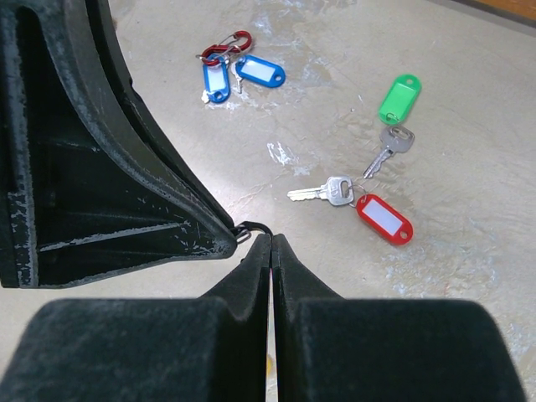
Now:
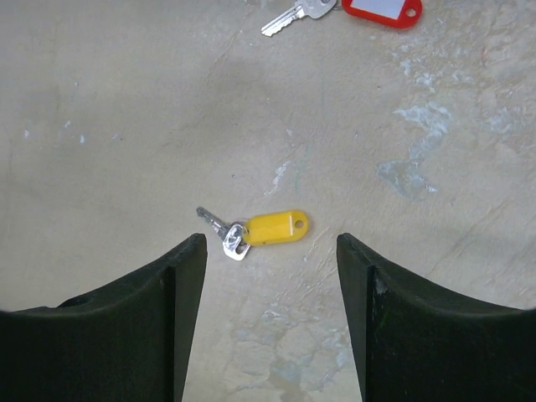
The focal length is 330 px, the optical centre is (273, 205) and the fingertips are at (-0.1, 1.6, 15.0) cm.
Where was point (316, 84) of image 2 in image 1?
[317, 254]
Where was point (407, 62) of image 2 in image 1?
[390, 269]
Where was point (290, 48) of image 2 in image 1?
[305, 217]
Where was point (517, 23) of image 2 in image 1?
[473, 276]
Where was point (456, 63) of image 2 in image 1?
[426, 286]
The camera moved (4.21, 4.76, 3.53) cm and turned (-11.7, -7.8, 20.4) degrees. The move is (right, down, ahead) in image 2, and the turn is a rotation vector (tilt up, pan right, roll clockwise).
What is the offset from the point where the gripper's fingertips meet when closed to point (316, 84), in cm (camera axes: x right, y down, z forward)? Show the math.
Same point in image 1: (317, 254)
Lens distortion: small
Corrected for the turn = (317, 254) rotated by (11.7, 7.8, -20.4) degrees = (366, 161)
Disparity in y = 161 - 84 = 77 px
Pixels from centre = 161 - 205 = -44 px
Depth = (focal length * move down - pixels from centre * move ahead) / disparity = (330 * 4.76 - (-44) * 3.53) / 77 = (1570.8 - (-155.32)) / 77 = 1726.12 / 77 = 22.4 cm
Right of the camera = (x - centre x) * depth / focal length = (316 - 273) * 22.4 / 330 = 2.9 cm
Down from the camera = (y - centre y) * depth / focal length = (84 - 205) * 22.4 / 330 = -8.2 cm
From the fingertips = (right, down, depth) - fingertips = (2.9, -8.2, 22.4) - (-0.1, 1.6, 15.0) = (3.0, -9.8, 7.4) cm
Between the fingers? no
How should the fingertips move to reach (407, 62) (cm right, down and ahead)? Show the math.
Same point in image 1: (390, 269)
Lens distortion: small
Corrected for the turn = (390, 269) rotated by (11.7, 7.8, -20.4) degrees = (446, 149)
Disparity in y = 149 - 62 = 87 px
Pixels from centre = 149 - 205 = -56 px
Depth = (focal length * move down - pixels from centre * move ahead) / disparity = (330 * 4.76 - (-56) * 3.53) / 87 = (1570.8 - (-197.68)) / 87 = 1768.48 / 87 = 20.3 cm
Right of the camera = (x - centre x) * depth / focal length = (407 - 273) * 20.3 / 330 = 8.2 cm
Down from the camera = (y - centre y) * depth / focal length = (62 - 205) * 20.3 / 330 = -8.8 cm
From the fingertips = (right, down, depth) - fingertips = (8.2, -8.8, 20.3) - (-0.1, 1.6, 15.0) = (8.3, -10.4, 5.3) cm
Between the fingers? no
